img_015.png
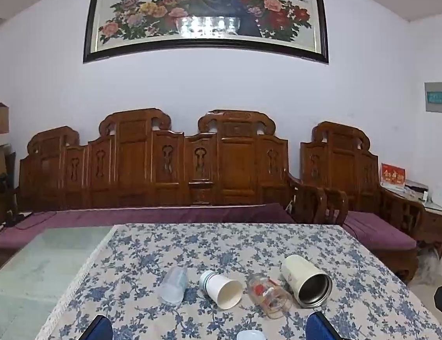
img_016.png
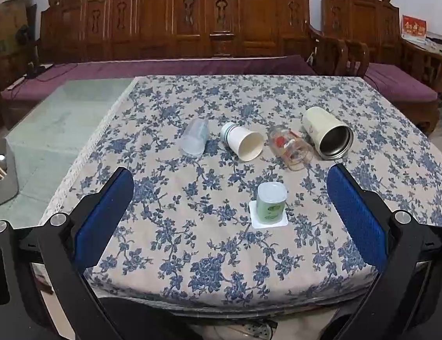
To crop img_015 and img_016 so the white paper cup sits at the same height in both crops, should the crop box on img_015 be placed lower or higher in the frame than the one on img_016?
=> Lower.
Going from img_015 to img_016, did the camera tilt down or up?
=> Down.
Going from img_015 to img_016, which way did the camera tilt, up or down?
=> Down.
